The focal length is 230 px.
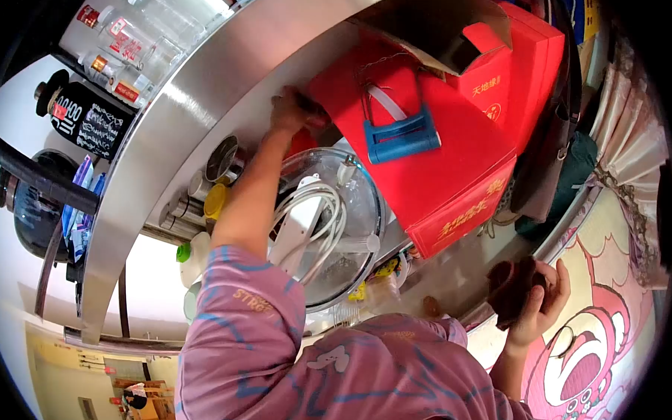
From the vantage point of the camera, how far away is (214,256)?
0.821 ft

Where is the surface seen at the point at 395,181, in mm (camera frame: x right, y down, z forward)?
(64, -31, 239)

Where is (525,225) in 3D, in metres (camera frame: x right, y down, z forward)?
(1.091, 0.079, 0.979)

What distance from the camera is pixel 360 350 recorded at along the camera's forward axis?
23.5cm

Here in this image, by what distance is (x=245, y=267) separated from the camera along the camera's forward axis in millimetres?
250

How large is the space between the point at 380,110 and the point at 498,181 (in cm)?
17.8

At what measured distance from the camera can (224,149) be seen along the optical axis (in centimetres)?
48.3

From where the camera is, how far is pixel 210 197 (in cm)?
46.7

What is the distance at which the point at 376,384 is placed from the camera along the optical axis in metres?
0.178

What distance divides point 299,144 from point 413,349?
1.498 ft

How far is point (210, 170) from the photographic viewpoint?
19.25 inches

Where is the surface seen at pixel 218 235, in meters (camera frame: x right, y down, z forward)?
(-0.156, 0.033, 0.276)

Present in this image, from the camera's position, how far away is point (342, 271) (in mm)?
445

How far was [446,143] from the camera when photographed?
0.219 metres
